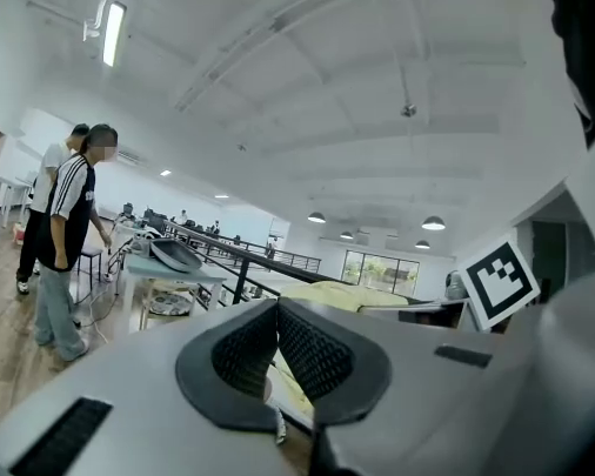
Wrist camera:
Distance of the spot at x=151, y=151 from camera < 20 feet? Return a boolean.
True
Distance of the spot at x=318, y=166 from camera < 8 feet? Return a boolean.
False
Distance of the spot at x=141, y=75 from camera < 2 feet? Return a boolean.
False
Distance of the spot at x=127, y=249 from camera < 2 feet? Return a boolean.
False
Distance of the spot at x=362, y=266 from camera < 9 feet? Return a boolean.
False
